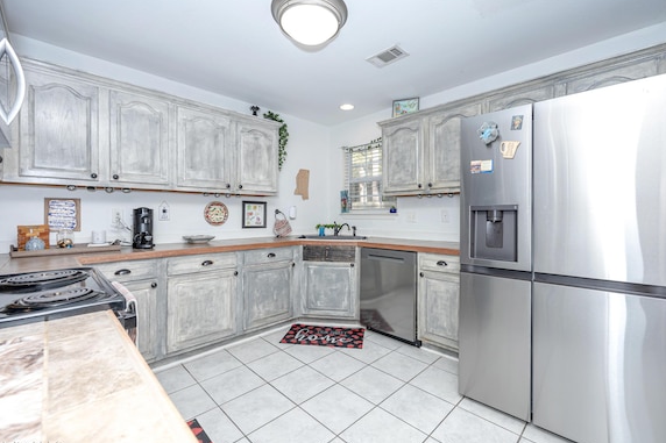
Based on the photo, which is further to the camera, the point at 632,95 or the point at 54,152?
the point at 54,152

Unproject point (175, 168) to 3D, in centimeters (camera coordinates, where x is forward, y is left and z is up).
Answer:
(269, 137, 46)

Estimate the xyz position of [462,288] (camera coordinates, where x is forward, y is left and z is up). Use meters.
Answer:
(1.99, -0.84, -0.44)

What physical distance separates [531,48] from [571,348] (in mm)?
2140

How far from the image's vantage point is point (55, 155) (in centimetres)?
217

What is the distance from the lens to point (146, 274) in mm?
2279

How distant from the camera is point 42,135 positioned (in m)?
2.13

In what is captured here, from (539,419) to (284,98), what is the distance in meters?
3.35

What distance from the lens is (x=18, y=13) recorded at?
1.98 metres

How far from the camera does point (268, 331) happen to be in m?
3.05

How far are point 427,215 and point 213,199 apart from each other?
227cm

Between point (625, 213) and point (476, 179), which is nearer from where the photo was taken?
point (625, 213)

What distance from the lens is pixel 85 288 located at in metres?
1.17

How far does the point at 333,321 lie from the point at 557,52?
308cm

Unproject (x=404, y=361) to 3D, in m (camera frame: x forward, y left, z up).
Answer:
(2.50, -0.58, -1.13)

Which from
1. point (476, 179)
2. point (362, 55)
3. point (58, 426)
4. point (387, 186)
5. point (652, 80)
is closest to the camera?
point (58, 426)

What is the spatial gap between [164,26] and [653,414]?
137 inches

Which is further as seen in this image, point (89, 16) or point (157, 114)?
point (157, 114)

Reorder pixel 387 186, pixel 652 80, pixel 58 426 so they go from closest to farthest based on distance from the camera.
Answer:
pixel 58 426 < pixel 652 80 < pixel 387 186

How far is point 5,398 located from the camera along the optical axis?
19.7 inches

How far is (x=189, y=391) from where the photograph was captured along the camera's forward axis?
2.07m

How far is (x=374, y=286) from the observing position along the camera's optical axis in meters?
2.98

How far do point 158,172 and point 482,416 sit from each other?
9.61ft
